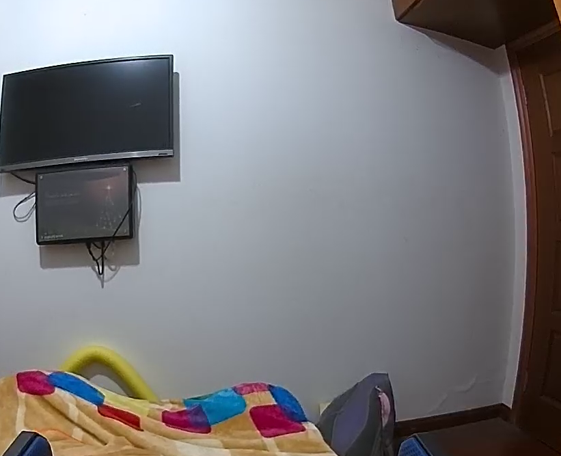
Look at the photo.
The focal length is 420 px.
depth from camera for the point at (183, 335) 1.61m.
What's the distance to the point at (118, 29) from the camera position? 1.62m.
Please report the distance between the lens and the point at (227, 321). 1.65m.
Tell me the distance from the camera to the point at (390, 312). 1.82m.
